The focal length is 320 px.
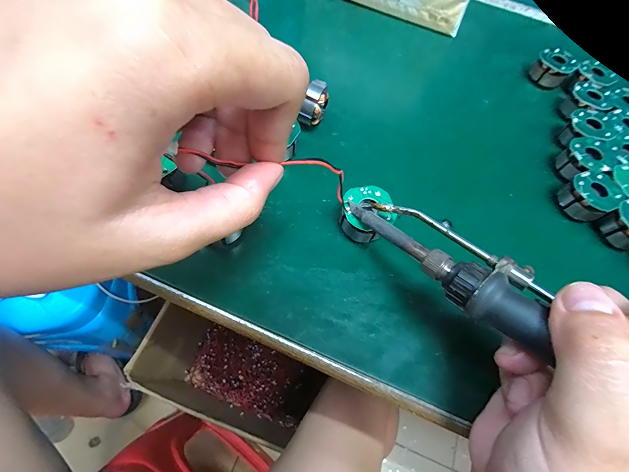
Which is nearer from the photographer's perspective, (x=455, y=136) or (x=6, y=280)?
(x=6, y=280)

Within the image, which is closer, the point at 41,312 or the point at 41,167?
the point at 41,167

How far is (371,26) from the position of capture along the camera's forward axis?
313 millimetres

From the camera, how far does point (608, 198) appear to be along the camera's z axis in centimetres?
20.7

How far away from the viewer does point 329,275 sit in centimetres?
18.6

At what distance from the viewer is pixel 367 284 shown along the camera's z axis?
186 millimetres

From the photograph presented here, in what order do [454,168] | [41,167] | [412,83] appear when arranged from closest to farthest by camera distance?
[41,167] → [454,168] → [412,83]

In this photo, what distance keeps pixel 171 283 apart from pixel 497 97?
0.302 m

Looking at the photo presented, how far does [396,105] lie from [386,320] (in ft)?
0.581

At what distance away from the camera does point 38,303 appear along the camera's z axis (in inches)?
18.78

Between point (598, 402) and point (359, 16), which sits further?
point (359, 16)

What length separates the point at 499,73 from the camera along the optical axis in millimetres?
294

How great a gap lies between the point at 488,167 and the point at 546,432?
18.6 centimetres

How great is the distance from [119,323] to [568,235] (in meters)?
0.623

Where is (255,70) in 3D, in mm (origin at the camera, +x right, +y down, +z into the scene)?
(-13, -37, 71)

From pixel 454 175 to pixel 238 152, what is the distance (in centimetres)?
17.4

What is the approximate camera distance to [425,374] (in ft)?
0.537

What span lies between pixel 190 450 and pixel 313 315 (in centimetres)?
81.7

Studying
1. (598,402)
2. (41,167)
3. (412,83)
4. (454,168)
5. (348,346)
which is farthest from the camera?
(412,83)

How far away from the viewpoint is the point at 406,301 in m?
0.183

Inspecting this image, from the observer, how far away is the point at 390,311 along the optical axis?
0.588ft

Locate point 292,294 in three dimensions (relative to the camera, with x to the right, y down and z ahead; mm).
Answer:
(-12, 33, 177)

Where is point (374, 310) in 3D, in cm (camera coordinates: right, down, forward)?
(3.4, 4.2, 17.8)
